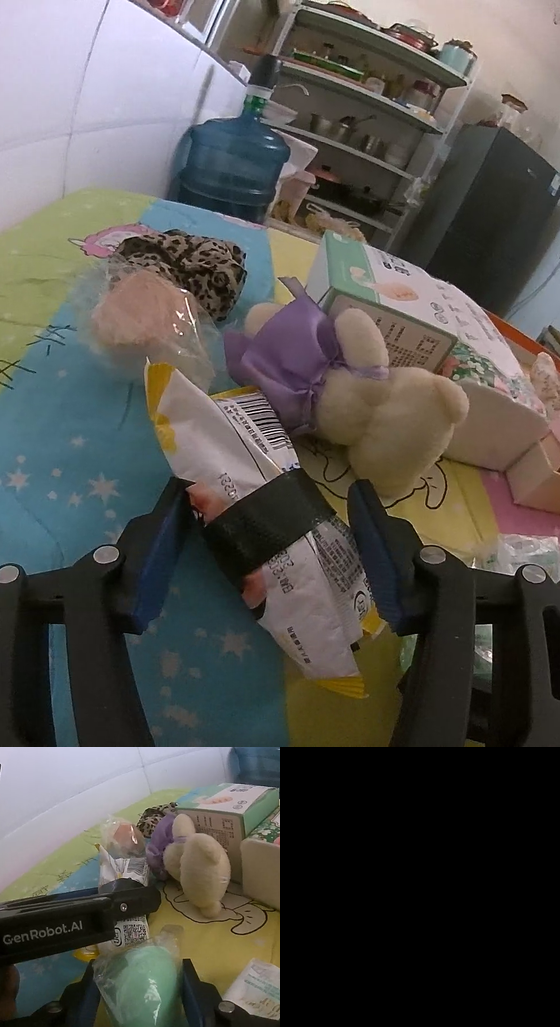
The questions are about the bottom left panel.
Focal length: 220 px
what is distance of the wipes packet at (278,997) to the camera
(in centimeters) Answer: about 7.9 centimeters
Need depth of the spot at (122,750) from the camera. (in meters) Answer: about 0.433 meters
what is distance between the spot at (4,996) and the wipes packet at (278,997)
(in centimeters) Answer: about 15.2 centimeters
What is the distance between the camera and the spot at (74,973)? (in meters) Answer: about 0.154 meters
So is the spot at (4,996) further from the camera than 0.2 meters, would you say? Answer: no
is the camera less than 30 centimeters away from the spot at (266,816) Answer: yes
